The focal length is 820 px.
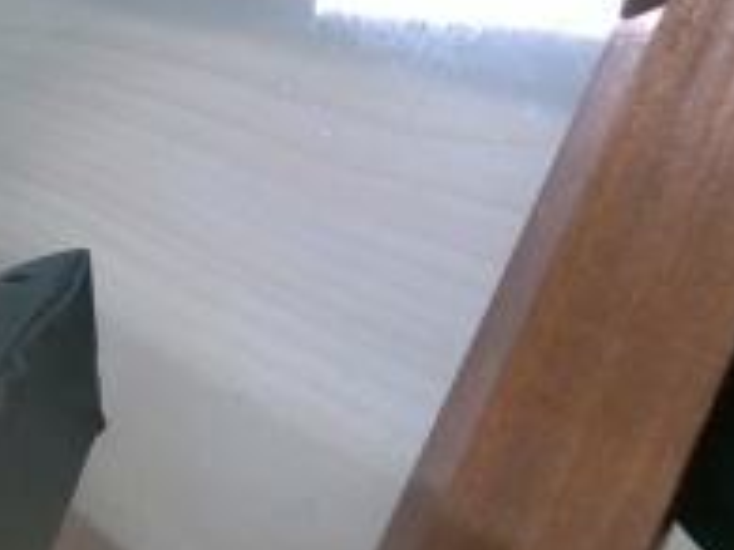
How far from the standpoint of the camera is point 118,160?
0.23m

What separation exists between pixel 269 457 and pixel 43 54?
0.18m

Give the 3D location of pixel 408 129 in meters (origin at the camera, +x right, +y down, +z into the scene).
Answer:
(0.010, -0.035, 0.200)

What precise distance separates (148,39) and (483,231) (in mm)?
140

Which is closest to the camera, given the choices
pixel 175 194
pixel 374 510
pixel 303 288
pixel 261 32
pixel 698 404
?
pixel 698 404

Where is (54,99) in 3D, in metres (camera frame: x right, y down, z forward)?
(-0.101, -0.056, 0.253)

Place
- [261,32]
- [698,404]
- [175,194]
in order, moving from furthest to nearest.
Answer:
1. [261,32]
2. [175,194]
3. [698,404]

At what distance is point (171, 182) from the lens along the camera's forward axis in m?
0.21

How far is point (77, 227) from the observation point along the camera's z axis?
21.5 centimetres

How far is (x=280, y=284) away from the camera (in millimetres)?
184

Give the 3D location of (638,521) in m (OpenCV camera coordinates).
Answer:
(0.022, 0.020, 0.071)

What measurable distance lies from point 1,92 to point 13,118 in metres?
0.02

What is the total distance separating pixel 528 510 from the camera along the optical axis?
0.07m

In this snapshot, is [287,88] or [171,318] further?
[287,88]

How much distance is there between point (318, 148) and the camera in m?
0.21

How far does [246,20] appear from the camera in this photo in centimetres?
24.5

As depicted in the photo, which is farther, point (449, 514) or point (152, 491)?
point (152, 491)

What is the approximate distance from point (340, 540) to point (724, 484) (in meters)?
0.08

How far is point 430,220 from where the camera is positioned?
18.3cm

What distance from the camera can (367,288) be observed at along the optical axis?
177 mm

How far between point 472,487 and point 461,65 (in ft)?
0.49

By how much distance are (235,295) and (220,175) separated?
0.04 m

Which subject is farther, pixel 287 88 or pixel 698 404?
pixel 287 88
